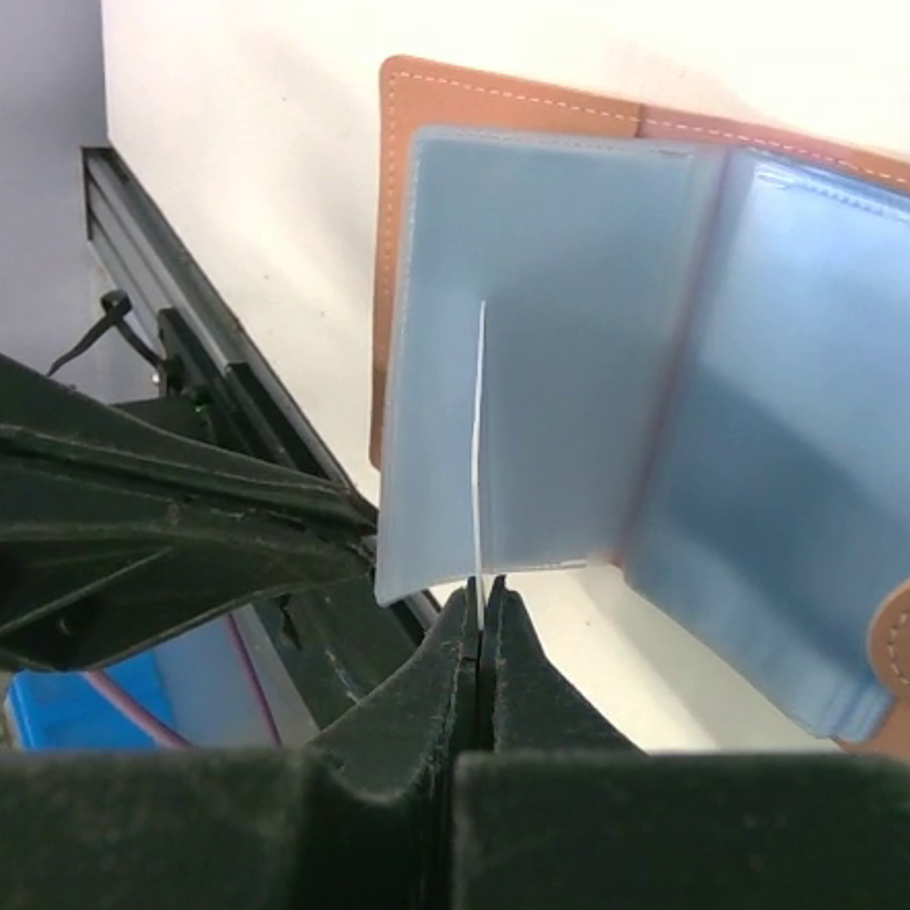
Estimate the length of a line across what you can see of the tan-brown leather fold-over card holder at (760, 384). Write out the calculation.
Real size ≈ 9.9 cm
Endpoints: (698, 635), (822, 140)
Size in the image = √((822 - 698)² + (635 - 140)²) = 510 px
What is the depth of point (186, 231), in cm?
43.4
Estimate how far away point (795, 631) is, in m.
0.154
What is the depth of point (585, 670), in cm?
23.0
